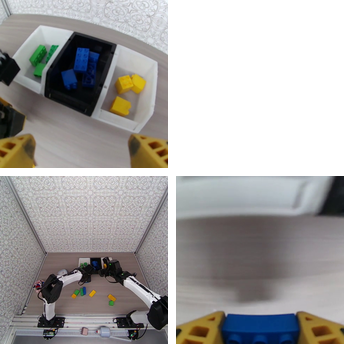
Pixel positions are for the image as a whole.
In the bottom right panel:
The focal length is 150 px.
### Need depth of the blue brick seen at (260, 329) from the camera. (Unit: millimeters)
79

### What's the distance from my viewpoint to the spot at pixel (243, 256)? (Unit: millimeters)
124

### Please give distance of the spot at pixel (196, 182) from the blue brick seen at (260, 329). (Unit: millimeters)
92

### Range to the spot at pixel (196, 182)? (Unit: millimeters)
69

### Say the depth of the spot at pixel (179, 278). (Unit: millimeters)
123

